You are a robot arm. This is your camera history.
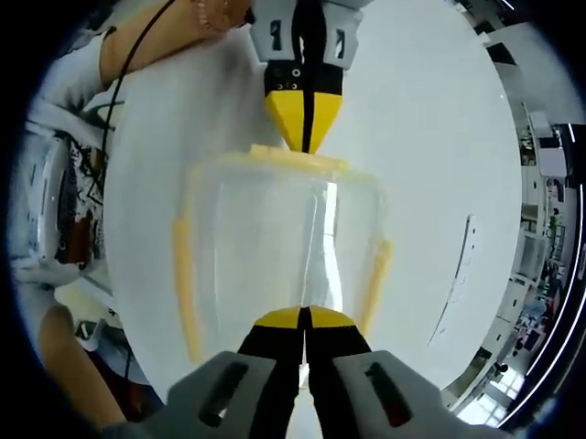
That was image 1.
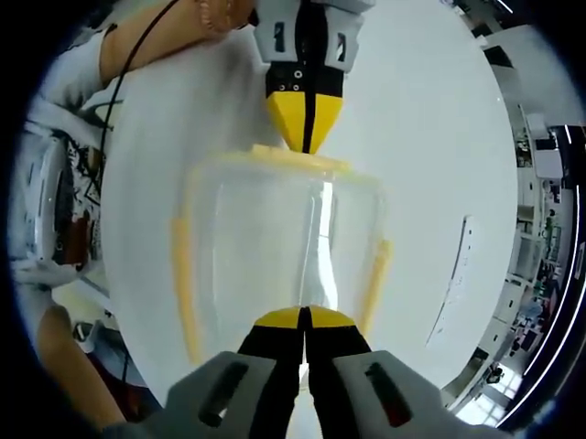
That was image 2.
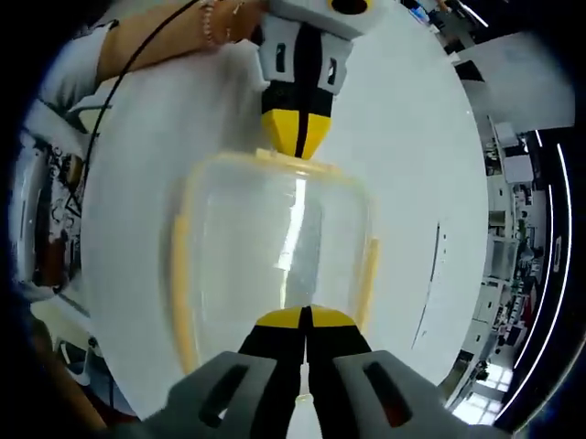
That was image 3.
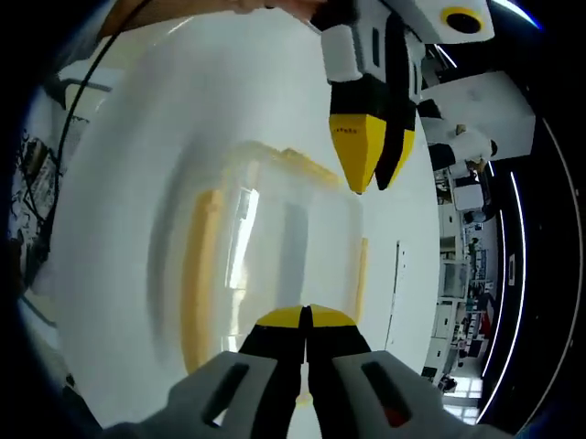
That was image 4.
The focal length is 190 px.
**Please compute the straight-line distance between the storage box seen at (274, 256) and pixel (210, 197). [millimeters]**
120

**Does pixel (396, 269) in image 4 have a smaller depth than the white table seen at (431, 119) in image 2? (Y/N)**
N.

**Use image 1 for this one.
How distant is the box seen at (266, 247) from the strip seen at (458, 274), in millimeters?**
360

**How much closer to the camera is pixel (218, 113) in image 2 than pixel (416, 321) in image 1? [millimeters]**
100

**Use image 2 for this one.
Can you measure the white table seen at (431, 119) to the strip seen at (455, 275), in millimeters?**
296

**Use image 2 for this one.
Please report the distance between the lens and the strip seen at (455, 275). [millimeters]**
285

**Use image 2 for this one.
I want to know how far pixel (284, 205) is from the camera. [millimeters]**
188

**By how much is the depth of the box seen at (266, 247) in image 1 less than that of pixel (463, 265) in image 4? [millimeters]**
1263

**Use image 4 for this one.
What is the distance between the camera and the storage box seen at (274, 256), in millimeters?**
205

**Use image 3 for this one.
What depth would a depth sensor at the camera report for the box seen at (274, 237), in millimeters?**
196

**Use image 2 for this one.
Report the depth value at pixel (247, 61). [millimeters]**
158

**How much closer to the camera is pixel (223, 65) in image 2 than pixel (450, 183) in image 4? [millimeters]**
1762

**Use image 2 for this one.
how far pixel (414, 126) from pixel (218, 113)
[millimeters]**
255

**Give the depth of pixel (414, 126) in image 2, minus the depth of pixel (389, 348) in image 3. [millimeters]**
-58

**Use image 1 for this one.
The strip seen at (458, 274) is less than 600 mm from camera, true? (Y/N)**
Y.

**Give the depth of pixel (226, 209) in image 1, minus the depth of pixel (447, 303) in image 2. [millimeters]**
-117

